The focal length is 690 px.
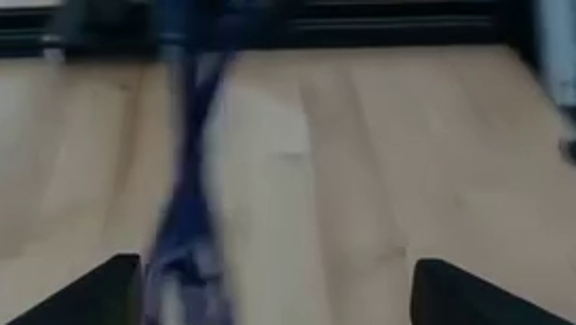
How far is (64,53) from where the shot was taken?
0.607 meters

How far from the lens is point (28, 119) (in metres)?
0.531

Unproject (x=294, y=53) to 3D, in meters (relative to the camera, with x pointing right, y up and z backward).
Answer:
(0.004, 0.099, -0.632)

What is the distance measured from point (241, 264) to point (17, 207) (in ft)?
0.523

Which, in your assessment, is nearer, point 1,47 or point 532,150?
point 532,150

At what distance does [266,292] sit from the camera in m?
0.386

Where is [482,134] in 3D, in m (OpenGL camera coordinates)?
(0.143, 0.021, -0.525)

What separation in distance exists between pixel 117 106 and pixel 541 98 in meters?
0.344

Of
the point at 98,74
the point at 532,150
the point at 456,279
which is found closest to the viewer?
the point at 456,279

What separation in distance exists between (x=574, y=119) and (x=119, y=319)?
0.524 metres

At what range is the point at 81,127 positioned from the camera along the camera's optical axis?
1.716 feet

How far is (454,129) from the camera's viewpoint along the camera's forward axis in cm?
53.0

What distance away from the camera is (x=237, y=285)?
39.0cm

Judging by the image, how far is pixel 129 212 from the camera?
1.447 feet

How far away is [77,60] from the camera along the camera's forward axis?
61.5 centimetres

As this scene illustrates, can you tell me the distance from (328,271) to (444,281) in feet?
1.009

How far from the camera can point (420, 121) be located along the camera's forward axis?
541mm

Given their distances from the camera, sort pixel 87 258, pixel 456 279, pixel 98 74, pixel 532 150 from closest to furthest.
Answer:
pixel 456 279
pixel 87 258
pixel 532 150
pixel 98 74

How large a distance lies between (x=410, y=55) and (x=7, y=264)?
0.396 m

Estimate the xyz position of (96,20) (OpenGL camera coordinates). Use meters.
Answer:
(-0.175, 0.129, -0.610)

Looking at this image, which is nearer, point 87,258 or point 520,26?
point 87,258

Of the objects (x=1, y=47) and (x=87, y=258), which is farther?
(x=1, y=47)

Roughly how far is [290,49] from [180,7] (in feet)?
1.602
